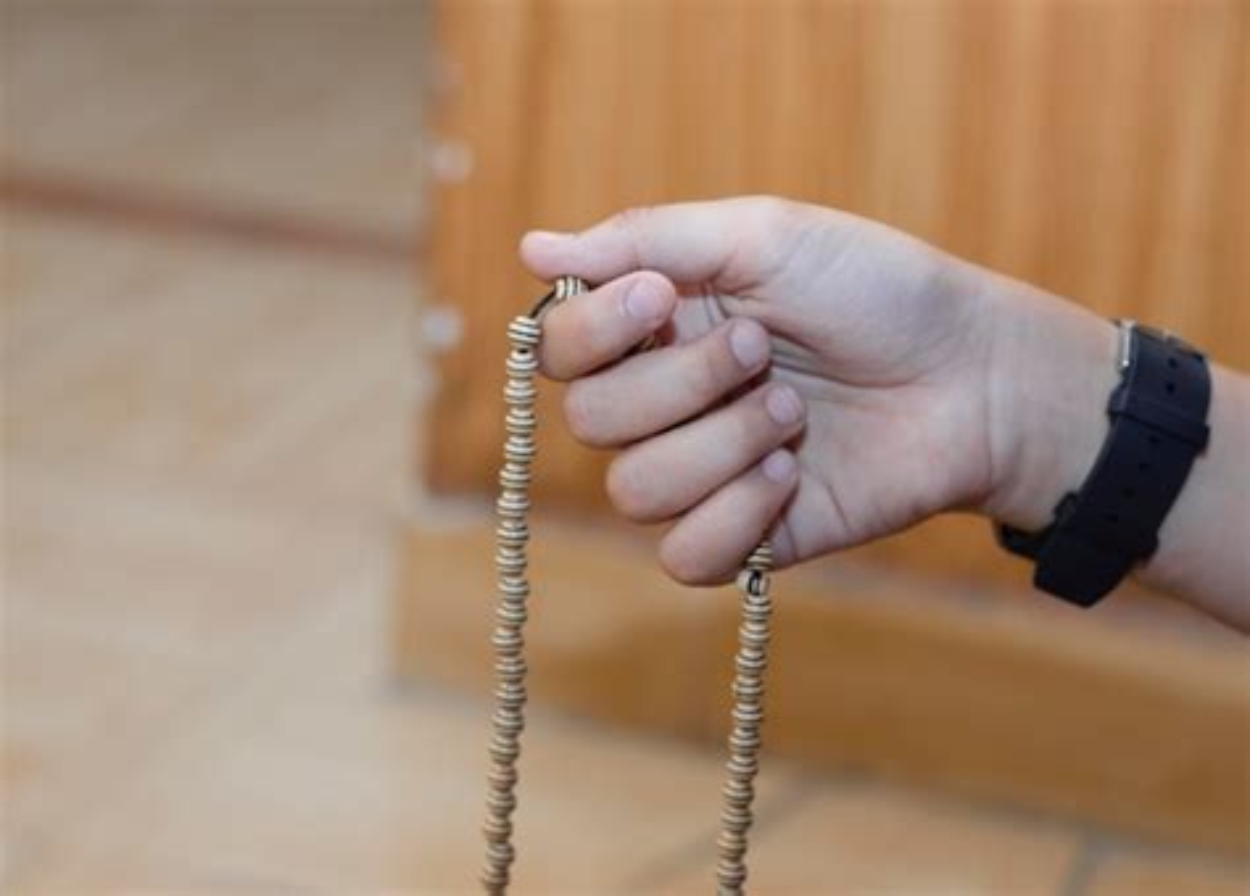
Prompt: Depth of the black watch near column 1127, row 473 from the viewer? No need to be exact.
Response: 76 cm

